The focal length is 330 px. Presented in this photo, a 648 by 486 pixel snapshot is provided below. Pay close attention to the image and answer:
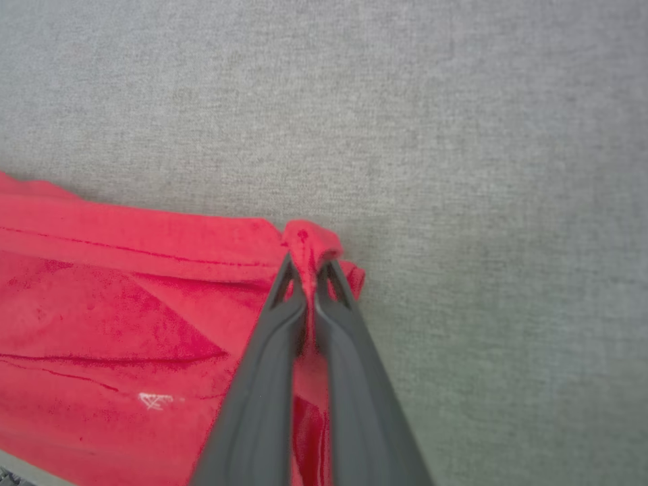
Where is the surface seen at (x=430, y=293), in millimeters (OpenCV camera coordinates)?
(42, 20, 131)

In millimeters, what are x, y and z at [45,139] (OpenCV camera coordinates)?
(-174, -65, 192)

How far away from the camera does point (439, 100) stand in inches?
5.56

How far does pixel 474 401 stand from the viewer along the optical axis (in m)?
0.125

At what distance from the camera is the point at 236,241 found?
0.141 m

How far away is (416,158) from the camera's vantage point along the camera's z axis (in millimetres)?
139

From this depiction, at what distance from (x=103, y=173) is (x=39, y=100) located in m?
0.090

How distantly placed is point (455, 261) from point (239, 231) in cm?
9.0

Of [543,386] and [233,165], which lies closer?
[543,386]

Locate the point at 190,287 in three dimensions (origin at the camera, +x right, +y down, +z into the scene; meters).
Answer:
(-0.061, 0.020, 0.148)

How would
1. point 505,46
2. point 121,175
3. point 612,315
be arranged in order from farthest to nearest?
point 121,175 > point 505,46 > point 612,315

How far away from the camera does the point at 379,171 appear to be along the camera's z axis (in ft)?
0.464

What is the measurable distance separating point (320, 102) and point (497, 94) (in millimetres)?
74

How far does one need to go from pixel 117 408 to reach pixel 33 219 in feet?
0.349

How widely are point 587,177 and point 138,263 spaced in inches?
7.31

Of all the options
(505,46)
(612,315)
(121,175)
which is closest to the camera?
(612,315)

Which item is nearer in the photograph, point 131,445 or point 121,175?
point 131,445

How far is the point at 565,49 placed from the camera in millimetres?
135

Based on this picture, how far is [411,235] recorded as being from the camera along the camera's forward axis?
135 millimetres

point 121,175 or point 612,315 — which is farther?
point 121,175

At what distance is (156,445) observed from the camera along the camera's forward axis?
0.145 meters

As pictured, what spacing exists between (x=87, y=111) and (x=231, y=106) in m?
0.100

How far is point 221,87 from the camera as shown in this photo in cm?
16.7
